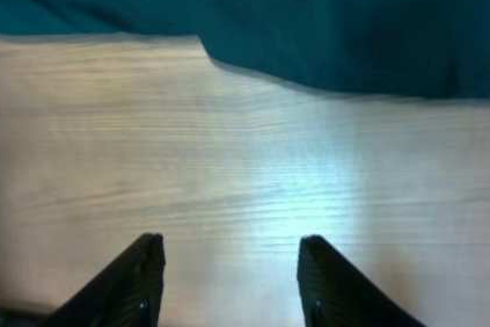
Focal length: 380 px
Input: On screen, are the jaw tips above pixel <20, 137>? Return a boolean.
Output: false
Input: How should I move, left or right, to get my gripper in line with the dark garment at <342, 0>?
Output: right
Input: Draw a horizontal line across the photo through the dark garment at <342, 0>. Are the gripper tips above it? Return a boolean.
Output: false
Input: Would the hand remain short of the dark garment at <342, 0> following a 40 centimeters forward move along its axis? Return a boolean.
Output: false
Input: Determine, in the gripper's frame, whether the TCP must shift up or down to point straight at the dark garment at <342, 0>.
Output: up
